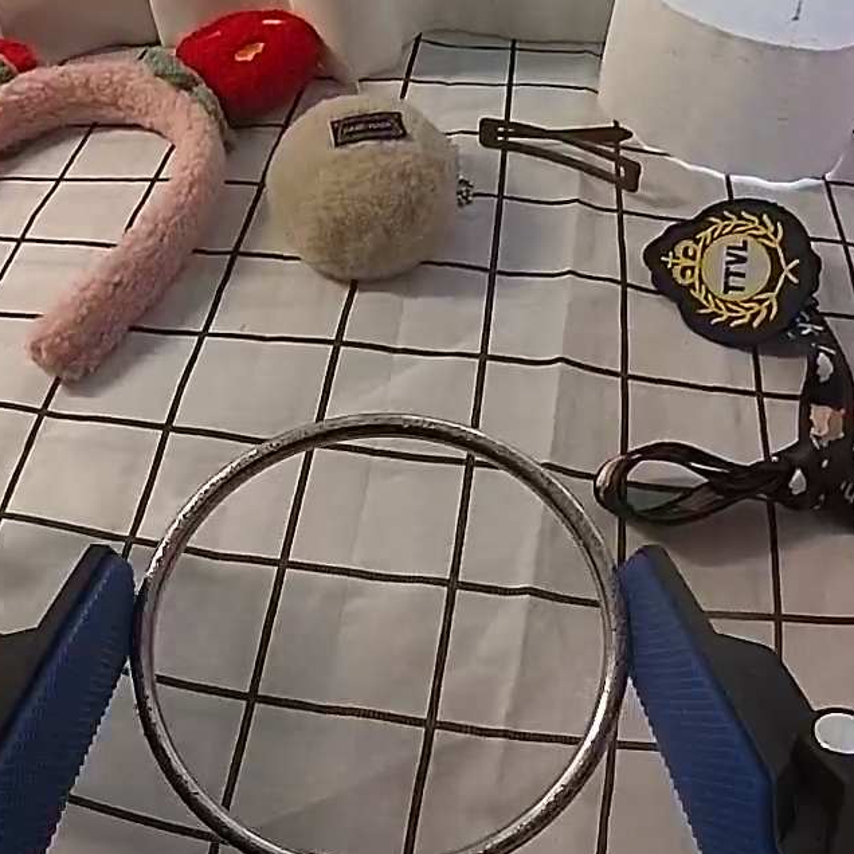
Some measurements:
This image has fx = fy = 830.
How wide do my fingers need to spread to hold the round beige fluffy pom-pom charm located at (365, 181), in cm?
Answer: approx. 6.4 centimeters
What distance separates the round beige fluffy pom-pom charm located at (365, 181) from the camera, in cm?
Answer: approx. 26.0 centimeters
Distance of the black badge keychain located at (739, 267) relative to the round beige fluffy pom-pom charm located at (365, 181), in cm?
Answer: approx. 13.0 centimeters
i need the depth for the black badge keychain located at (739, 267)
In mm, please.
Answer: approx. 261 millimeters
